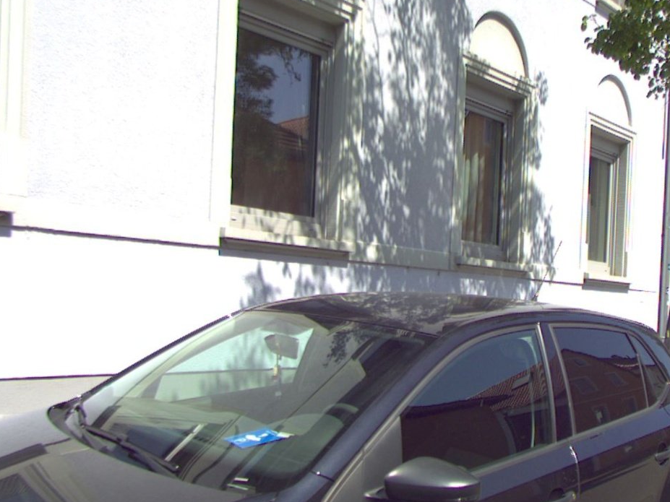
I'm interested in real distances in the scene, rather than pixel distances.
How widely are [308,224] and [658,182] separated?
6009 millimetres

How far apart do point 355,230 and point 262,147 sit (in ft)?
5.46

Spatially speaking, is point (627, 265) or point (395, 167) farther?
point (627, 265)

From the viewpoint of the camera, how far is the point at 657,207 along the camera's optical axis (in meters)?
9.58

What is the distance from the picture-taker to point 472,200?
7.56 m

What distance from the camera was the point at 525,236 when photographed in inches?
293

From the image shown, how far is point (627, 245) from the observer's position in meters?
9.09

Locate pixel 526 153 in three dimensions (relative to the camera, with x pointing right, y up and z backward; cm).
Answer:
(201, 97, -751)

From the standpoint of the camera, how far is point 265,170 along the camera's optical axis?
6.98m

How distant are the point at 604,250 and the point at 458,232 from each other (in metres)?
3.55

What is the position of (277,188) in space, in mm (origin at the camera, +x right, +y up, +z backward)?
(-549, 578, -7062)

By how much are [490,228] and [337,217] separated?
2581mm

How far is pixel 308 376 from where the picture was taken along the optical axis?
3.41 metres

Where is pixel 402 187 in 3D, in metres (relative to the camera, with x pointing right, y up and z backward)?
(0.59, 0.52, -6.18)

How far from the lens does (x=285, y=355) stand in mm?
2502

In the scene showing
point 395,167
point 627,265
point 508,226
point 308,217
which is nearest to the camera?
point 308,217

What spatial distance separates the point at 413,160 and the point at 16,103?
324 centimetres

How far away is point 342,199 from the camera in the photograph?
572 cm

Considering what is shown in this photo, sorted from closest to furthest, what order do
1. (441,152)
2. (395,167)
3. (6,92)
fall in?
(6,92) < (395,167) < (441,152)

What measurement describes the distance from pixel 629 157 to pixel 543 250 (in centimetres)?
238

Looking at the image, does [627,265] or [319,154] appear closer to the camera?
[319,154]

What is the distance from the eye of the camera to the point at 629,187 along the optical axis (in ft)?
29.9

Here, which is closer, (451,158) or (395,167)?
(395,167)
